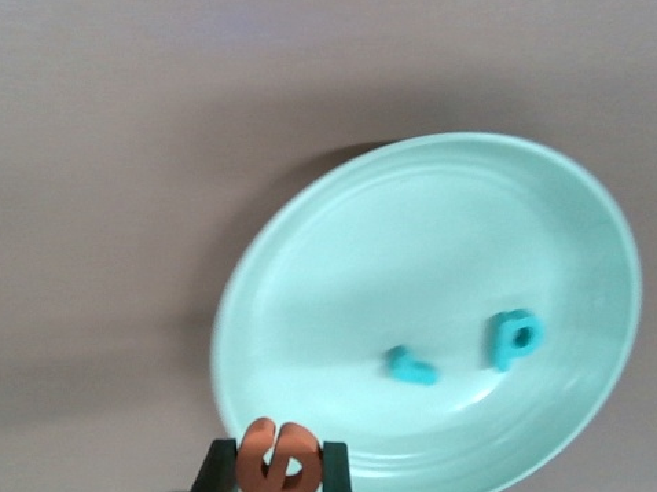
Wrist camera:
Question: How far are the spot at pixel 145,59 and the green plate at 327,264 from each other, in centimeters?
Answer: 11.1

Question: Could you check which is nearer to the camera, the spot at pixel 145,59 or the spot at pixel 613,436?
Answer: spot at pixel 145,59

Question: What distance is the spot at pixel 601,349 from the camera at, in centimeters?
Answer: 26.5

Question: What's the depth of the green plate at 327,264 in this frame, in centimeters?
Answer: 23.9

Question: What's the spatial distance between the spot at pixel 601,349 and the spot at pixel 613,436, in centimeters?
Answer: 8.8

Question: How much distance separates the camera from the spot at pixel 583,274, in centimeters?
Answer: 25.9

